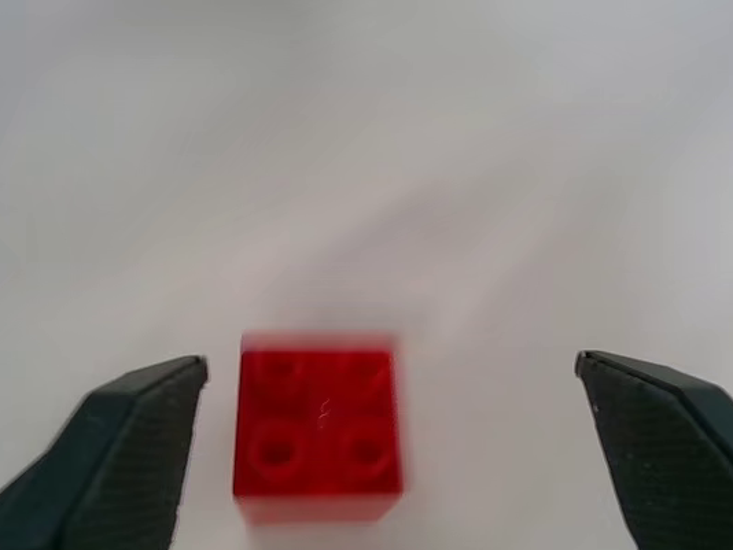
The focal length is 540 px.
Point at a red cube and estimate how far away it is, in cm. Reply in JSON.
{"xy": [319, 432], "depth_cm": 10.4}
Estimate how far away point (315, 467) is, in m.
0.101
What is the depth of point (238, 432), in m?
0.104
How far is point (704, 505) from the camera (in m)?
0.067
